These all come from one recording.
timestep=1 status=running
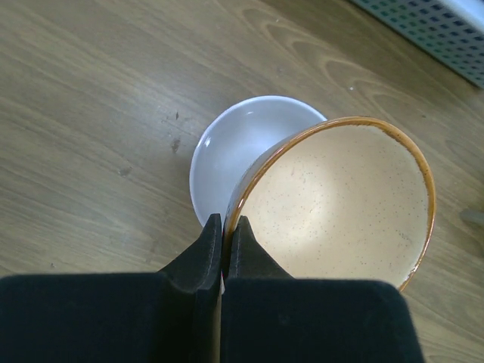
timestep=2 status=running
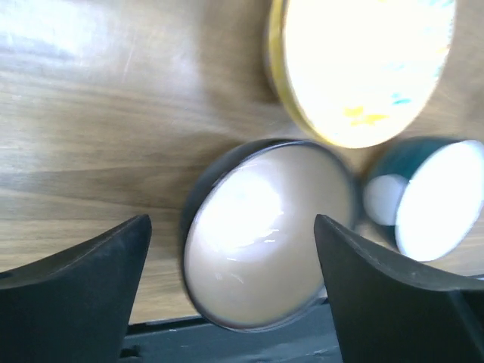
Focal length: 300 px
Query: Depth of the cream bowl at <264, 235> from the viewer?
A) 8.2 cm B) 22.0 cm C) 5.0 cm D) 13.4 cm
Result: B) 22.0 cm
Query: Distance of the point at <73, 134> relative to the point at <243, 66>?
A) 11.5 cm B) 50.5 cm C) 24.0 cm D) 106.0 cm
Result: A) 11.5 cm
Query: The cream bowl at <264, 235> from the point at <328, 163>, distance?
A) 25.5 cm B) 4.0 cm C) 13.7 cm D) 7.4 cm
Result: D) 7.4 cm
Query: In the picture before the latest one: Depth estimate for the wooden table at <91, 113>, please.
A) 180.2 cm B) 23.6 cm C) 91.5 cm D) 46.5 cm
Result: B) 23.6 cm
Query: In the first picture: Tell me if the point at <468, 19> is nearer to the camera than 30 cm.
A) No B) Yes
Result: B) Yes
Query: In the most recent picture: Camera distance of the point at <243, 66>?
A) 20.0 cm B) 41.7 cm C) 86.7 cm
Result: A) 20.0 cm
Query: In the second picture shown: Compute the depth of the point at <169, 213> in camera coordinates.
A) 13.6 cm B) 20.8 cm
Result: B) 20.8 cm
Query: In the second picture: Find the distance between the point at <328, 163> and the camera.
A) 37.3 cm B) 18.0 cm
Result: B) 18.0 cm
